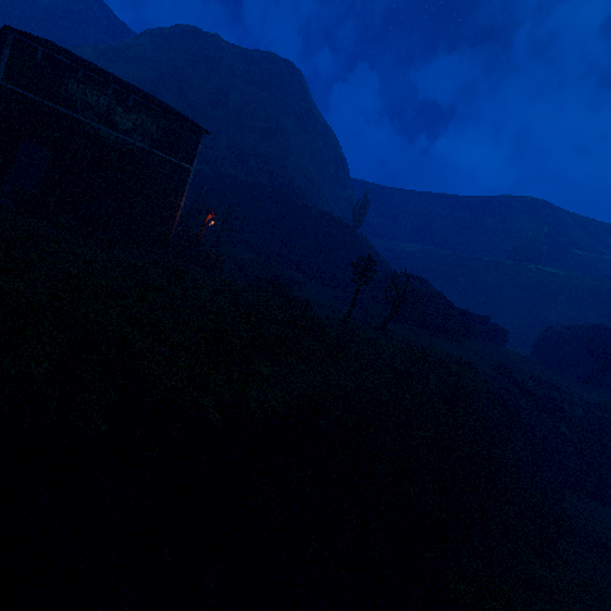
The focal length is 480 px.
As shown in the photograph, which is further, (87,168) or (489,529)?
(87,168)

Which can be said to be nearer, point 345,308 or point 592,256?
point 345,308

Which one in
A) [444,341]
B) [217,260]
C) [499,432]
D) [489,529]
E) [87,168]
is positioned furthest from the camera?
[444,341]

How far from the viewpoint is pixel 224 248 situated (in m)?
35.4

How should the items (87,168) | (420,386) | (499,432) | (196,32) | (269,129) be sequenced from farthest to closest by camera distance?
(196,32) > (269,129) > (87,168) > (499,432) > (420,386)

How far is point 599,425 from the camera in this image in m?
30.6

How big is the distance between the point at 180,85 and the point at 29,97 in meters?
40.4

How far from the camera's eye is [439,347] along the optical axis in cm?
2968

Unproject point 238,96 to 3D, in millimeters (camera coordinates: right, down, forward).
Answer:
(-8481, -25692, 57852)

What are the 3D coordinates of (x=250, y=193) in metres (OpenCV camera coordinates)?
(-5.21, -10.23, 43.03)

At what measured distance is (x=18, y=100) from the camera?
62.8 feet

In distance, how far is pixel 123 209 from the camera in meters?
21.9

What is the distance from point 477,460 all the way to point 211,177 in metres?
35.0

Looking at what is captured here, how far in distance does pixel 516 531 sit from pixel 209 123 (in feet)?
166

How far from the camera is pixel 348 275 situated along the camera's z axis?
43919mm

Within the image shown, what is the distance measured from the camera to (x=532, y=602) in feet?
46.2

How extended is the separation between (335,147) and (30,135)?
5454 centimetres

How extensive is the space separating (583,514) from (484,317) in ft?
65.7

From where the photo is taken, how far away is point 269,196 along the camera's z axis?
143ft

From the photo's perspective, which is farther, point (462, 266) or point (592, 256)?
point (592, 256)

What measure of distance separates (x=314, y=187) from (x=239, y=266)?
27613 millimetres

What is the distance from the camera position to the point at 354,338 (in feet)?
65.0

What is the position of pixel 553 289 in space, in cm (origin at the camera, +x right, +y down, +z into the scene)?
(3067, -216, 6439)
